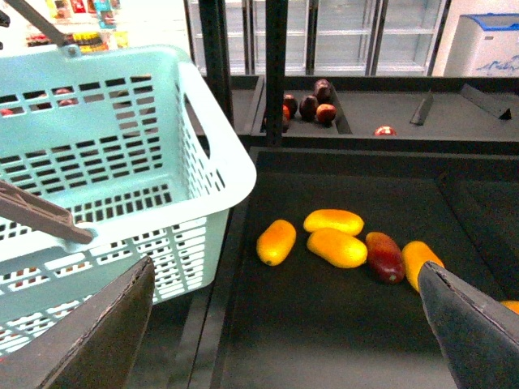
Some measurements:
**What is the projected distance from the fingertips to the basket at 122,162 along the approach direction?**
0.35 m

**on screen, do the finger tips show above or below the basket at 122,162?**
Below

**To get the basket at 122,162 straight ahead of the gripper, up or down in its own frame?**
Down

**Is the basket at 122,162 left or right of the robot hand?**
Left

